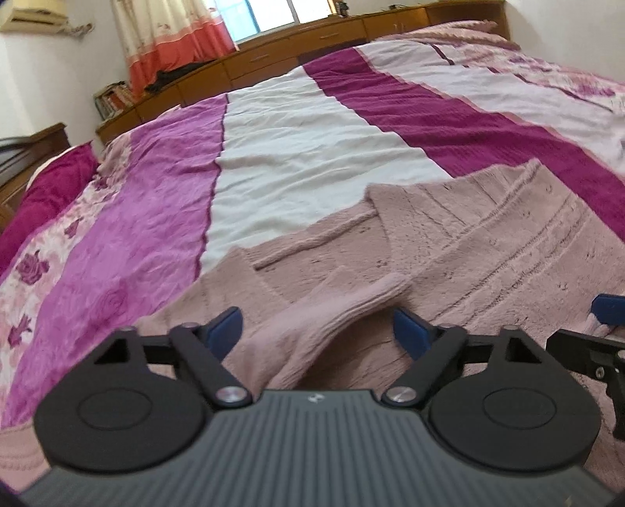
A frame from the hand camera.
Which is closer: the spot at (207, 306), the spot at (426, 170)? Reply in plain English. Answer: Closer: the spot at (207, 306)
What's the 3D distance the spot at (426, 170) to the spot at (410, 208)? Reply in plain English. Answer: About 3.2 inches apart.
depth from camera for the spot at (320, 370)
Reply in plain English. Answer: Its depth is about 5.9 inches.
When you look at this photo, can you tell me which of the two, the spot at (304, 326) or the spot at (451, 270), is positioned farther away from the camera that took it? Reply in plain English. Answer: The spot at (451, 270), it's more distant.
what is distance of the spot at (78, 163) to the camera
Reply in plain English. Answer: 34.5 inches, roughly.
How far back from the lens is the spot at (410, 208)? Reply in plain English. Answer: Looks like 9.9 inches.
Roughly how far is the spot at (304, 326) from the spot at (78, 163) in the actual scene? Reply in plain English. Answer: Somewhere around 50.5 inches.
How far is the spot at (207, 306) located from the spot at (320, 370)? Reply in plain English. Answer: Straight line: 5.3 inches.
